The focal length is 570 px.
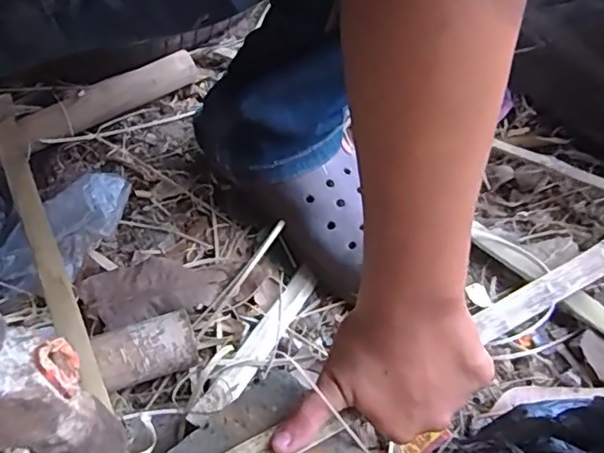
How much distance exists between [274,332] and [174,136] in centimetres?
28.6

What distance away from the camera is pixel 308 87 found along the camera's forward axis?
43.5 cm

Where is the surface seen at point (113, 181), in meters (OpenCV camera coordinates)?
(-0.175, -0.040, 0.515)

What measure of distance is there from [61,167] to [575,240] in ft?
1.673

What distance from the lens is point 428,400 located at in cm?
33.7

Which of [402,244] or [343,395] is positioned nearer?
[402,244]

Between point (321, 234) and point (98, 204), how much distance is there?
201 millimetres

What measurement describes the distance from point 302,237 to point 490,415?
8.03 inches

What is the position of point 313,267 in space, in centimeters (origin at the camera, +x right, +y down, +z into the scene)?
(0.7, 3.7, 50.9)

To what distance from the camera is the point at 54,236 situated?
1.545 ft

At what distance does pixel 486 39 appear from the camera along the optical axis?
24.6cm

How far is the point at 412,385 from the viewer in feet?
1.089

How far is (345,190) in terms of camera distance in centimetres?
50.0

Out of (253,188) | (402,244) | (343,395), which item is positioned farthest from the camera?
(253,188)

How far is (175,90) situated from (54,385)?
55.0 centimetres

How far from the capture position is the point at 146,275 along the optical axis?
0.477 m

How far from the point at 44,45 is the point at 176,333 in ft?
0.766

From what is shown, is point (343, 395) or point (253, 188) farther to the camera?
point (253, 188)

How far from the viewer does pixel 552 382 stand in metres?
0.448

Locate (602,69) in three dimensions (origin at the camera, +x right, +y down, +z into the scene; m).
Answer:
(0.281, -0.147, 0.575)

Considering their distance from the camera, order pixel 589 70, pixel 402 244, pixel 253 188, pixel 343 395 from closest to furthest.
1. pixel 402 244
2. pixel 343 395
3. pixel 253 188
4. pixel 589 70

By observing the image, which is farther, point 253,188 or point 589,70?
point 589,70

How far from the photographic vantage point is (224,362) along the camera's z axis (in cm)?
43.8
